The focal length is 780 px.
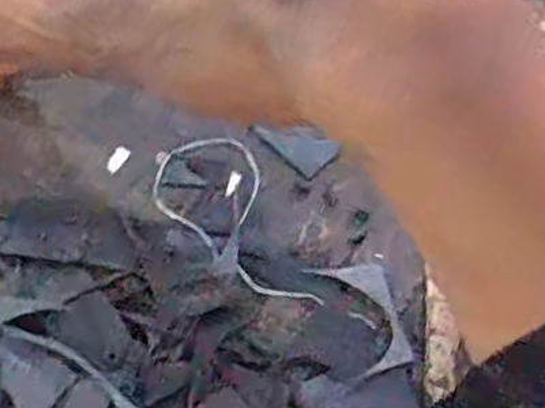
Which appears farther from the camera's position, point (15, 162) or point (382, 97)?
point (15, 162)

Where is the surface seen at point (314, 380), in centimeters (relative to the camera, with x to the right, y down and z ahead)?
(3.2, 13.8, 61.2)

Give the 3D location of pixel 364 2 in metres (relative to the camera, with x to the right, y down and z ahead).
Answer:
(0.042, -0.094, 0.368)

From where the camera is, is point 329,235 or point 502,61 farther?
point 329,235

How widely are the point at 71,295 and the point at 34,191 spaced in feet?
0.334

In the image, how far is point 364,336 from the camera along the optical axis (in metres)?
0.622

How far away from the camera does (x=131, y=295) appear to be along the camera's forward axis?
63.2 cm

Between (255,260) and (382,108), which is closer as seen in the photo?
(382,108)

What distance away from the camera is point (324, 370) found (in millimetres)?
615

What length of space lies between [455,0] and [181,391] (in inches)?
14.71

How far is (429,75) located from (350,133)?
4.9 centimetres

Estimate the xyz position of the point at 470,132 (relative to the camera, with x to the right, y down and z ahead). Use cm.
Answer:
(9.2, -3.3, 37.2)

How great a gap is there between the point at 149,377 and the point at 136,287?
7.4 cm

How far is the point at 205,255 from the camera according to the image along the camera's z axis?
25.27 inches

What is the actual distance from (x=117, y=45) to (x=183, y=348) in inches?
9.82

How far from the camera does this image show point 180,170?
67.2 centimetres

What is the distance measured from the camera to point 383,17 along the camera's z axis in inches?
14.42

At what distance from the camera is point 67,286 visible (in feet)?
2.074

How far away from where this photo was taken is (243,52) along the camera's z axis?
418 mm

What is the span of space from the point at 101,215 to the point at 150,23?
0.234 m

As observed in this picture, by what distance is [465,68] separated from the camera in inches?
14.37
